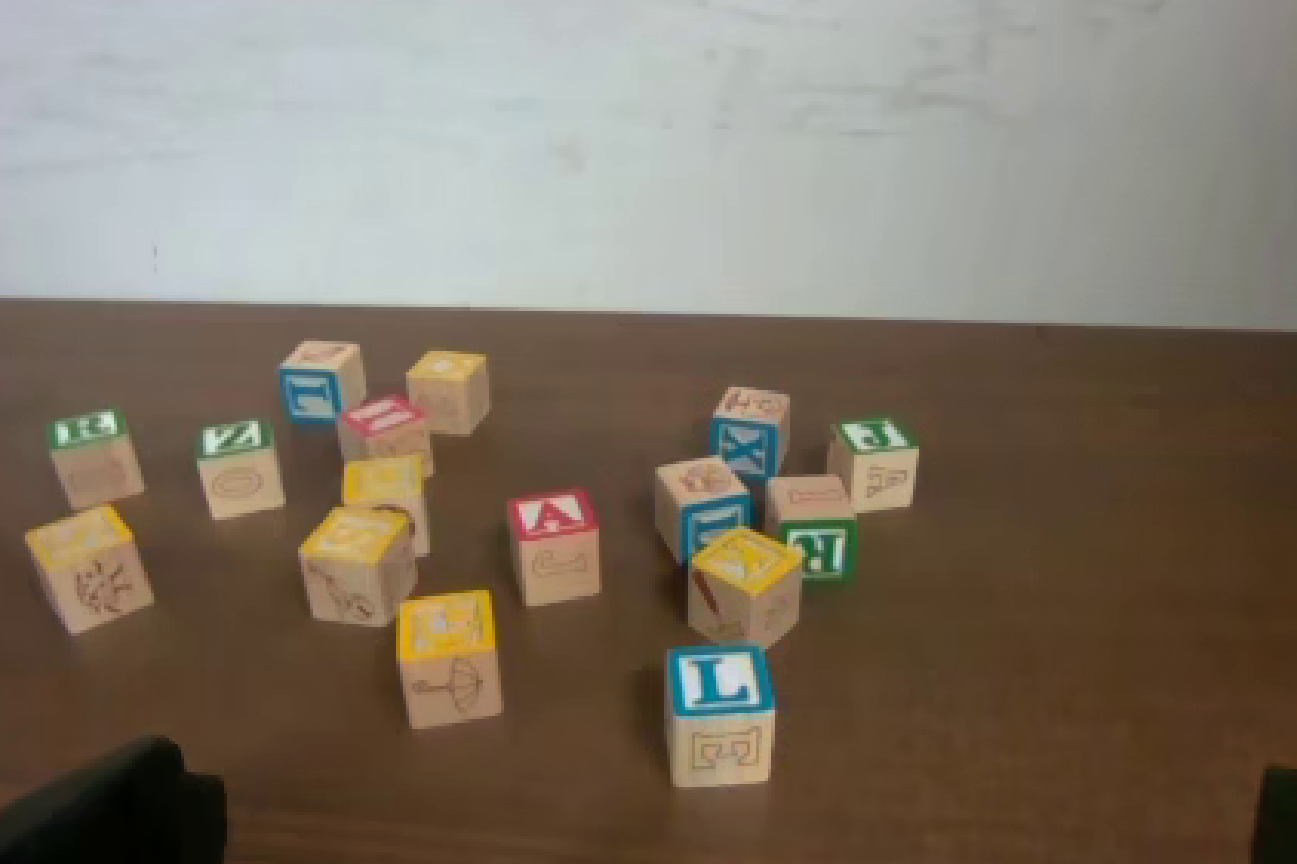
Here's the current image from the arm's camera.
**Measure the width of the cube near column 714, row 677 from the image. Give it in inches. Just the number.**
1.2

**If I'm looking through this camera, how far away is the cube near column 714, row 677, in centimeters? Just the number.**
30.2

